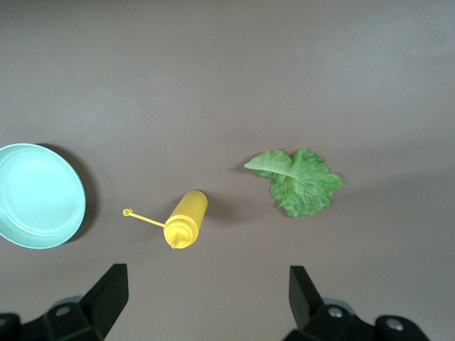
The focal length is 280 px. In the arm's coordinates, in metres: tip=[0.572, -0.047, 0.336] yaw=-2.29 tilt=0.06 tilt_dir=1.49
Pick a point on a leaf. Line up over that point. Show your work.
Leaf: at (303, 185)
Going straight down, the gripper lands at: (231, 176)
Gap right in the image ≈ 0.127 m
Gap up in the image ≈ -0.013 m
Image right, in the arm's axes = (cos(yaw), sin(yaw)) = (cos(-2.29), sin(-2.29)) = (-0.659, -0.752)
Image up, in the arm's axes = (-sin(yaw), cos(yaw)) = (0.752, -0.659)
Move = gap right × image right + gap up × image up = 0.127 × (-0.659, -0.752) + (-0.013) × (0.752, -0.659) = (-0.093, -0.087) m
New position = tip + move = (0.572, -0.047) + (-0.093, -0.087) = (0.479, -0.134) m
Length of the move = √((-0.093)² + (-0.087)²) = 0.127 m
Lined up before moving (within 0.02 m)? 0.127 ≥ 0.02, so no
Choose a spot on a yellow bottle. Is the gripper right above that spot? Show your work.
Yellow bottle: at (182, 226)
Going straight down, the gripper lands at: (231, 176)
Gap right in the image ≈ -0.060 m
Gap up in the image ≈ -0.043 m
Image right, in the arm's axes = (cos(yaw), sin(yaw)) = (cos(-2.29), sin(-2.29)) = (-0.659, -0.752)
Image up, in the arm's axes = (-sin(yaw), cos(yaw)) = (0.752, -0.659)
Move = gap right × image right + gap up × image up = -0.060 × (-0.659, -0.752) + (-0.043) × (0.752, -0.659) = (0.007, 0.073) m
New position = tip + move = (0.572, -0.047) + (0.007, 0.073) = (0.579, 0.026) m
Length of the move = √(0.007² + 0.073²) = 0.073 m
Lined up (within 0.02 m)? 0.073 ≥ 0.02, so no
